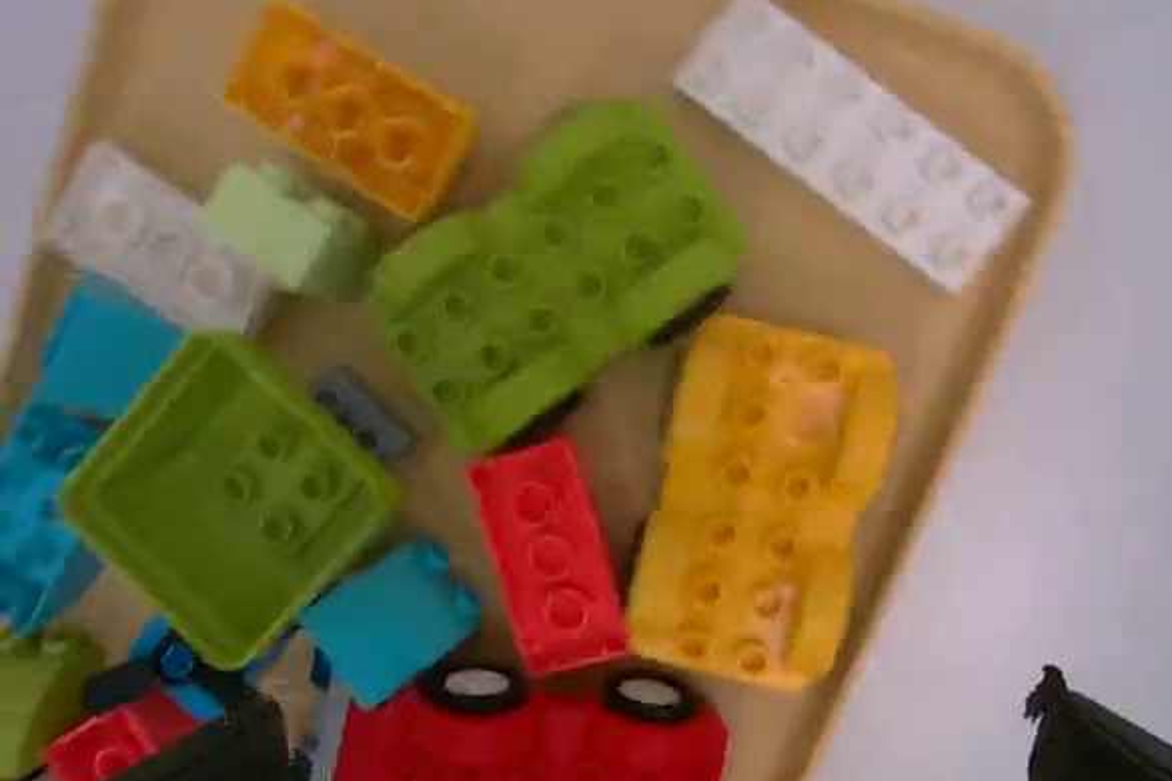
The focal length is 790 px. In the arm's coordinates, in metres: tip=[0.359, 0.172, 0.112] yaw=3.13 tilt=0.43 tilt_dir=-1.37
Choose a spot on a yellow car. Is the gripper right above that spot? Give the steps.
Yellow car: pixel (760, 499)
Going straight down, the gripper lands at: (701, 567)
Offset right in the image ≈ 0.015 m
Offset up in the image ≈ 0.017 m
Image right, in the arm's axes = (cos(yaw), sin(yaw)) = (cos(3.13), sin(3.13)) = (-1.000, 0.012)
Image up, in the arm's axes = (-sin(yaw), cos(yaw)) = (-0.012, -1.000)
Move = offset right × image right + offset up × image up = 0.015 × (-1.000, 0.012) + 0.017 × (-0.012, -1.000) = (-0.015, -0.017) m
Target = tip + move = (0.359, 0.172) + (-0.015, -0.017) = (0.344, 0.155) m
Distance to move = √((-0.015)² + (-0.017)²) = 0.023 m
Lined up (within 0.02 m)? 0.023 ≥ 0.02, so no
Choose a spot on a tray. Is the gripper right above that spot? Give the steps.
Tray: pixel (602, 29)
Going straight down, the gripper lands at: (701, 567)
Offset right in the image ≈ -0.028 m
Offset up in the image ≈ 0.149 m
Image right, in the arm's axes = (cos(yaw), sin(yaw)) = (cos(3.13), sin(3.13)) = (-1.000, 0.012)
Image up, in the arm's axes = (-sin(yaw), cos(yaw)) = (-0.012, -1.000)
Move = offset right × image right + offset up × image up = -0.028 × (-1.000, 0.012) + 0.149 × (-0.012, -1.000) = (0.026, -0.149) m
Target = tip + move = (0.359, 0.172) + (0.026, -0.149) = (0.385, 0.023) m
Distance to move = √(0.026² + (-0.149)²) = 0.151 m
Lined up (within 0.02 m)? 0.151 ≥ 0.02, so no
